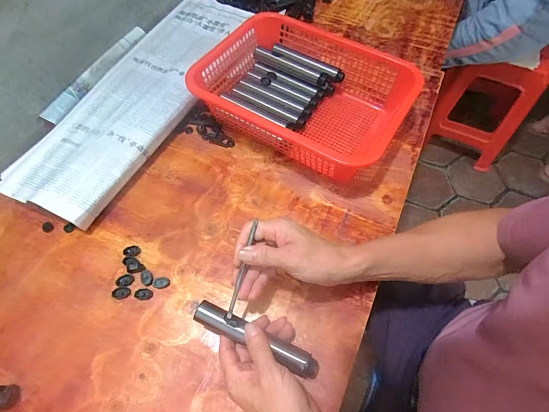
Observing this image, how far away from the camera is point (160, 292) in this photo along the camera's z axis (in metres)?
0.427

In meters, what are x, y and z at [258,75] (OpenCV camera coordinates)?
(-0.028, -0.249, 0.601)

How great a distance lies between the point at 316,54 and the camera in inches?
23.29

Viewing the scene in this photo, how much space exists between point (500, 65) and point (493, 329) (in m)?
1.024

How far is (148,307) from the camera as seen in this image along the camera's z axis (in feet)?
1.374

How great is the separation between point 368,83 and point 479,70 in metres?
0.695

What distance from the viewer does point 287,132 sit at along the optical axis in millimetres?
451

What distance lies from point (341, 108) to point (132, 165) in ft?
1.241

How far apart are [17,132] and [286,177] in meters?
0.437

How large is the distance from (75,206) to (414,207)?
3.686ft

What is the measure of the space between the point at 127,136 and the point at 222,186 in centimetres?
16.6

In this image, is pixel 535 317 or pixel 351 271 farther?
pixel 351 271

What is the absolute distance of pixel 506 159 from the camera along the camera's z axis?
133.0 centimetres

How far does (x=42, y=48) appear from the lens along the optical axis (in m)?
0.520

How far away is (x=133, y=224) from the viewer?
479mm

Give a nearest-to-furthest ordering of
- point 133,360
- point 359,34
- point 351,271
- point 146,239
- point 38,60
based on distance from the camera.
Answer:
point 351,271 < point 133,360 < point 146,239 < point 38,60 < point 359,34

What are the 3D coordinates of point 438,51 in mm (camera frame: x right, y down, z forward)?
(362, -339, 680)

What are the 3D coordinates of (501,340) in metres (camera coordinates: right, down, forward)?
(0.208, 0.123, 0.276)

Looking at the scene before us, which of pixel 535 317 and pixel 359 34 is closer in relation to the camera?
pixel 535 317

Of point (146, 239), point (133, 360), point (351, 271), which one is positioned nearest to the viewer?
point (351, 271)

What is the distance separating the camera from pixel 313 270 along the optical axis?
33.8 centimetres

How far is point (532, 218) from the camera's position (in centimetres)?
32.8

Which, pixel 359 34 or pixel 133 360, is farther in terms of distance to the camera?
pixel 359 34
